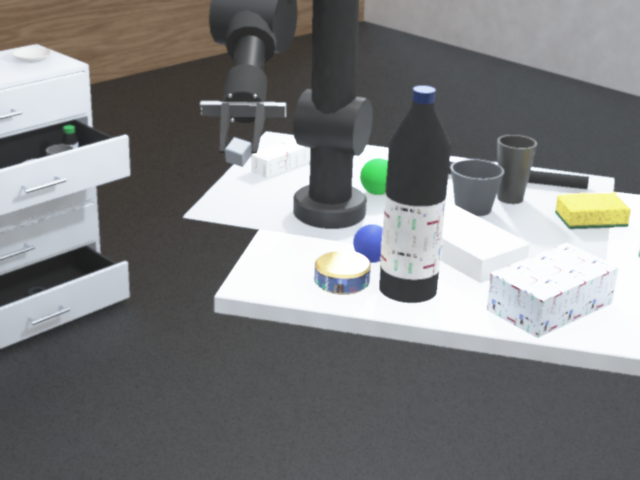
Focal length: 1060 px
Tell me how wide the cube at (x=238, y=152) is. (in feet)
0.1 ft
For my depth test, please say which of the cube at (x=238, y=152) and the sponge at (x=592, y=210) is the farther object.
the sponge
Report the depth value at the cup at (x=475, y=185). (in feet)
5.9 ft
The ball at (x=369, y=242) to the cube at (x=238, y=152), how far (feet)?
1.0 ft
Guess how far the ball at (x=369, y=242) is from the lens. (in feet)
5.3 ft
